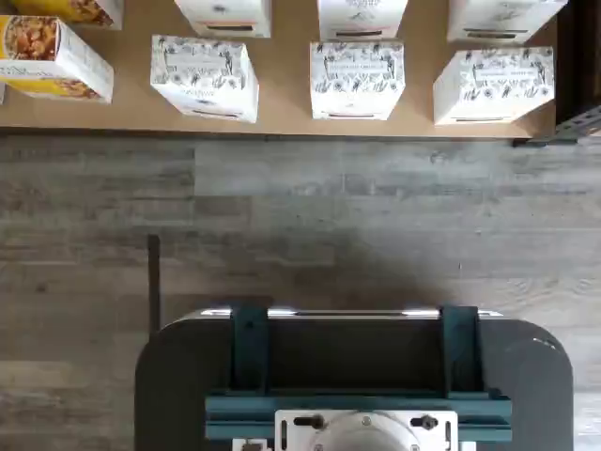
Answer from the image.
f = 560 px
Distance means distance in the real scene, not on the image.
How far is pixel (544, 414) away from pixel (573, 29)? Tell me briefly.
roughly 61.8 centimetres

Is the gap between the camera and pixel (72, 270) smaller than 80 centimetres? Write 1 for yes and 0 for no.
0

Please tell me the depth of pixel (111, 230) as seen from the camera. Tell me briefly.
About 99.8 centimetres.

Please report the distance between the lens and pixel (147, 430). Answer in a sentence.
Its depth is about 65.7 centimetres.

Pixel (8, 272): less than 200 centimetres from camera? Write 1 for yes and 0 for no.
1

